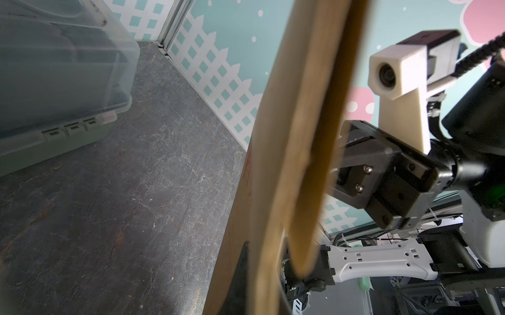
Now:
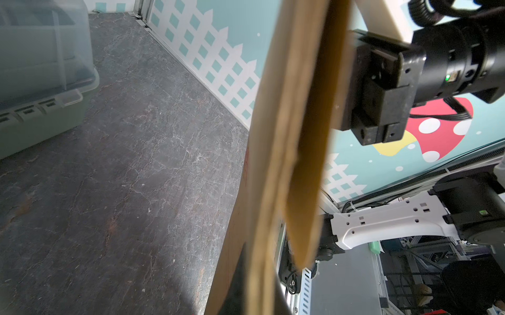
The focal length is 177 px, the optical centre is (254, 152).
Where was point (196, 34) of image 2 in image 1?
[210, 66]
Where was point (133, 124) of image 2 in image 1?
[147, 141]
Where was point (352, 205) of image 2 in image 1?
[343, 237]
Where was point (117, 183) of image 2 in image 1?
[128, 196]
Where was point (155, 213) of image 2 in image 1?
[159, 229]
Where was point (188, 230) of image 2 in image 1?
[188, 249]
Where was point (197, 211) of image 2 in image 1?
[198, 231]
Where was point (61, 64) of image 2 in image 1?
[108, 91]
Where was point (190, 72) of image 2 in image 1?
[201, 97]
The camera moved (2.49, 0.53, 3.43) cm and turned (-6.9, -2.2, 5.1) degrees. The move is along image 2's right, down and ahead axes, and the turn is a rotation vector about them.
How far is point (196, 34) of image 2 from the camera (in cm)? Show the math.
In image 1: (210, 66)
Lens distortion: small, but non-square pixels can throw off triangulation
Estimated depth ≈ 58.0 cm
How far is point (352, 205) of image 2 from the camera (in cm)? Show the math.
In image 1: (343, 237)
Lens distortion: small, but non-square pixels can throw off triangulation
Estimated depth ≈ 74.2 cm
